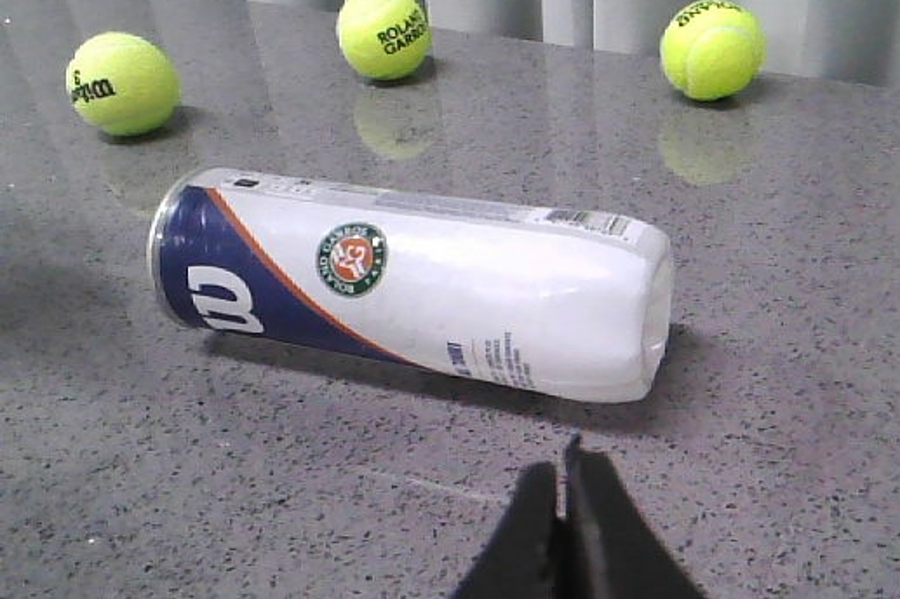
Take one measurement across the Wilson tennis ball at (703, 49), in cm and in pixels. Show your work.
Physical size ≈ 6.9 cm
Edge pixels: (660, 49), (763, 49)
Apparent size = 763 - 660 = 103 px
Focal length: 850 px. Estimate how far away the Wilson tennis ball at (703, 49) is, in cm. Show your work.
Depth = focal length × physical size / apparent size = 850 × 6.9 / 103 = 56.9 cm
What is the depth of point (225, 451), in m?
0.335
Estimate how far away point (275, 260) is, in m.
0.329
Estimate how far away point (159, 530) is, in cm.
30.5
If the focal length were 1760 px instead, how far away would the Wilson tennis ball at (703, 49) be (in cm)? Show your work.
Depth = focal length × physical size / apparent size = 1760 × 6.9 / 103 = 117.9 cm
